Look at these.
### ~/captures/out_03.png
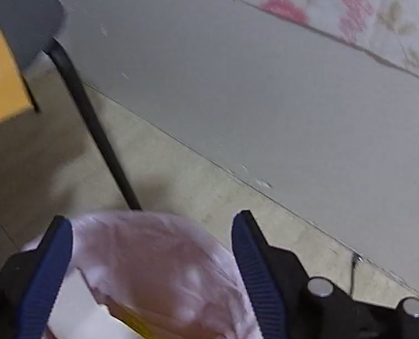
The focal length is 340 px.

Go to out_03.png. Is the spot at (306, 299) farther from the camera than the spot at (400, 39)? no
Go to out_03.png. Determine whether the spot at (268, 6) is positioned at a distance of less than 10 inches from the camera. no
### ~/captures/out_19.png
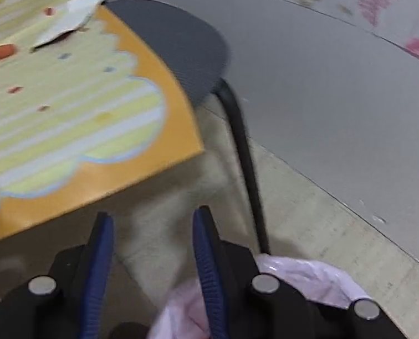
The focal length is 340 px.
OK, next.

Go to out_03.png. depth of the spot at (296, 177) 25.2 inches
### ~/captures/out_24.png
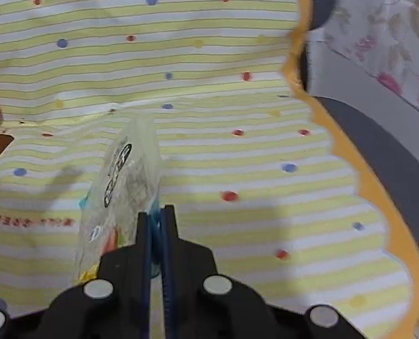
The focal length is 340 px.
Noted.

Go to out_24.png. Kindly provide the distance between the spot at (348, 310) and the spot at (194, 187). 7.3 inches
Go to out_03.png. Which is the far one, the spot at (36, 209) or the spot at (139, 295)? the spot at (36, 209)
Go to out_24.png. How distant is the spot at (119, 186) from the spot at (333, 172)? 10.1 inches
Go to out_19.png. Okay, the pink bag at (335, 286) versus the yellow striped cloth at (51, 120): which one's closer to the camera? the yellow striped cloth
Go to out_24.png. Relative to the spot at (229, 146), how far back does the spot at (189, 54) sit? 3.0 inches
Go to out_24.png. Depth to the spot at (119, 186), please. 6.5 inches
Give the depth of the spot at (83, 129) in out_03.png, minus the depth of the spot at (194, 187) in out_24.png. 20.4 inches
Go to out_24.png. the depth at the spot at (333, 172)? 13.8 inches
